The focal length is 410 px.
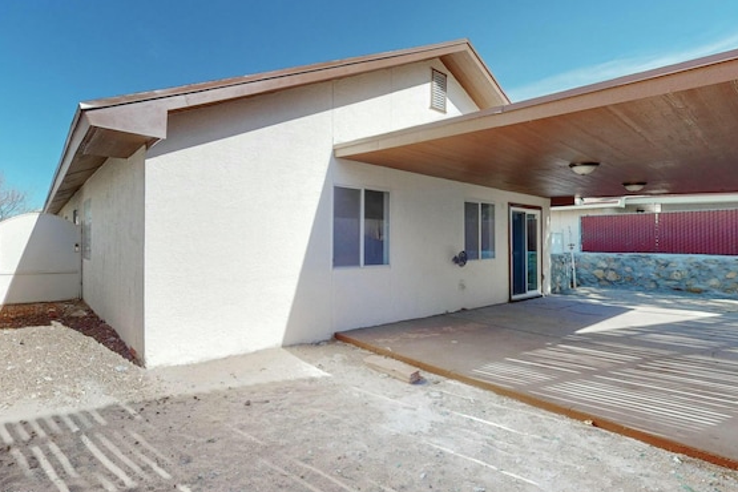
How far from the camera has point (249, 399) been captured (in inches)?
151

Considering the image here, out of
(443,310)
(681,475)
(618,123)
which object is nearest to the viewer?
(681,475)

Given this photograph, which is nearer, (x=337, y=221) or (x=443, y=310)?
(x=337, y=221)

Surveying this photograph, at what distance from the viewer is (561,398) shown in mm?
3704

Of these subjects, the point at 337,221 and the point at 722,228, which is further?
the point at 722,228

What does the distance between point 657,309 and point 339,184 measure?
753 centimetres

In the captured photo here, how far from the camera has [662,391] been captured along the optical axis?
151 inches

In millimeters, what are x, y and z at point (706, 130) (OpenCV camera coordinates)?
(3449, -1176, 4133)

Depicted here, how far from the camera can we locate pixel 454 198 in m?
8.12

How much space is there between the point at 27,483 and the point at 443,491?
8.07 ft

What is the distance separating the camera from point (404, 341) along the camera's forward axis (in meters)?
5.78

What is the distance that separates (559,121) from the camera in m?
4.02

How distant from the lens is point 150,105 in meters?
3.98

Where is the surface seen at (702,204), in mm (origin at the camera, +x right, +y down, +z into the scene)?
(14122, -1778, 17171)

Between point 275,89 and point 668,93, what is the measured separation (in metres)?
4.10

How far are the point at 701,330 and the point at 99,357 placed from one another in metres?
8.83

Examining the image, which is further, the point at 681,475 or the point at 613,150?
the point at 613,150

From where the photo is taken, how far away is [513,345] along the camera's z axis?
5.58 meters

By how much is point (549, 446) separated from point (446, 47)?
6.94 m

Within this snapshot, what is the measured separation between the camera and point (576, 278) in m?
13.7

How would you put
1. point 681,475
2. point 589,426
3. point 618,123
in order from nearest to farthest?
point 681,475, point 589,426, point 618,123

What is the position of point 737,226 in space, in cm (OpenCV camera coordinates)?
(1143, -60, 1261)

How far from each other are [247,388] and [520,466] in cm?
263
